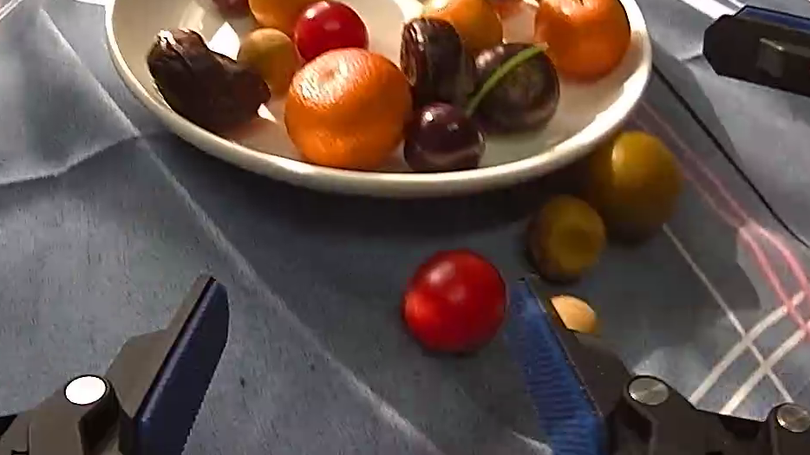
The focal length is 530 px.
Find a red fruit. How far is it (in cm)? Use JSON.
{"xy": [453, 300], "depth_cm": 14.2}
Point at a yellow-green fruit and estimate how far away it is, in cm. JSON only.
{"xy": [633, 183], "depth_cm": 16.6}
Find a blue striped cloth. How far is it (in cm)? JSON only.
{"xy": [26, 235], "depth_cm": 16.9}
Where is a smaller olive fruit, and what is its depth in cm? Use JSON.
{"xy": [565, 237], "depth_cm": 16.2}
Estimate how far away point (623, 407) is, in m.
0.069
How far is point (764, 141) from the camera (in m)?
0.220
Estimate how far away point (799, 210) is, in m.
0.193
